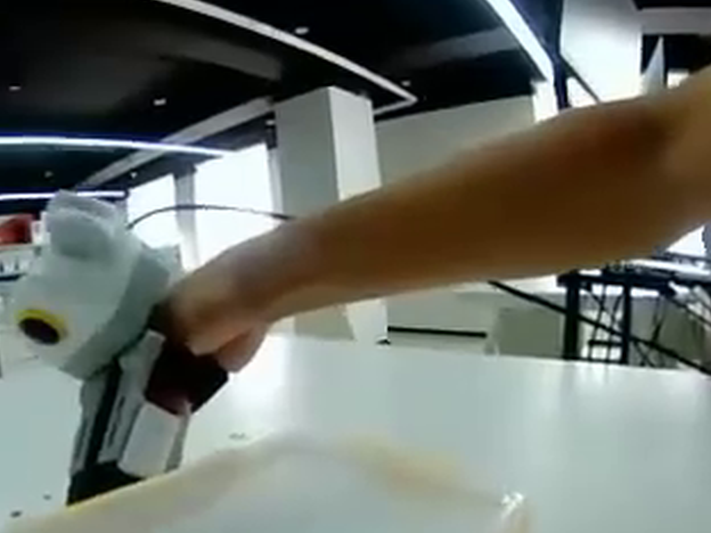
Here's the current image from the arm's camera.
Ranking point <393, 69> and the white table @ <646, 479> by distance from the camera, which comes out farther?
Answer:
point <393, 69>
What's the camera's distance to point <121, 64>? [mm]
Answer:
3526 mm
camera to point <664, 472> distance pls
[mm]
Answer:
308 mm
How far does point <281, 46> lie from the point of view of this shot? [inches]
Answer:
152.2 in
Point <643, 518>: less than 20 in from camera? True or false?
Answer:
true
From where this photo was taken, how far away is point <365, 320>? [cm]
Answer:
475.8 cm
